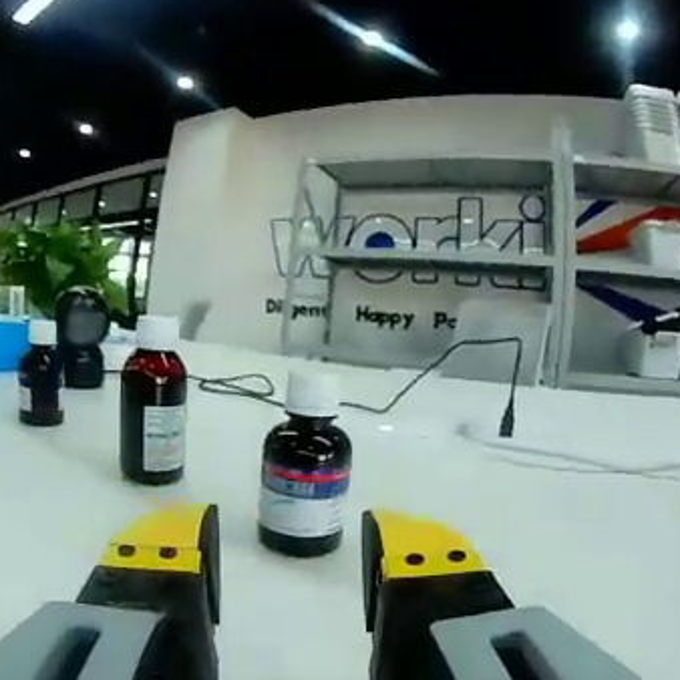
(1) Estimate the small bottle near x=308, y=449's real width, not how big it looks in the image.
a) 42 millimetres
b) 61 millimetres
Solution: a
(2) which one is more distant the white cap near x=312, y=393 or the smaller bottle near x=39, y=365
a) the white cap
b) the smaller bottle
Solution: b
(3) Work out how far the white cap near x=312, y=393 is from the small bottle near x=308, y=449.
a) 28 millimetres
b) 50 millimetres
c) 89 millimetres
d) 16 millimetres
Solution: a
